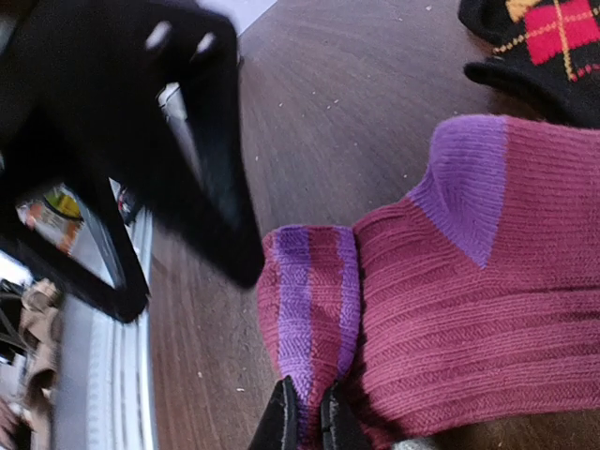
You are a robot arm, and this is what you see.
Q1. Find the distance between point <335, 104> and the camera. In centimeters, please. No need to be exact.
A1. 18 centimeters

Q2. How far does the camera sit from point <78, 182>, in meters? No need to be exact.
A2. 0.10 meters

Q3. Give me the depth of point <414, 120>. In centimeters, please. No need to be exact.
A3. 13 centimeters

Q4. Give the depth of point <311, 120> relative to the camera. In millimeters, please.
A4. 185 millimeters

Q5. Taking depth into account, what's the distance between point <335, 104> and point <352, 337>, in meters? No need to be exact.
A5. 0.13 meters

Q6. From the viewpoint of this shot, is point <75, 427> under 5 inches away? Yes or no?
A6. no

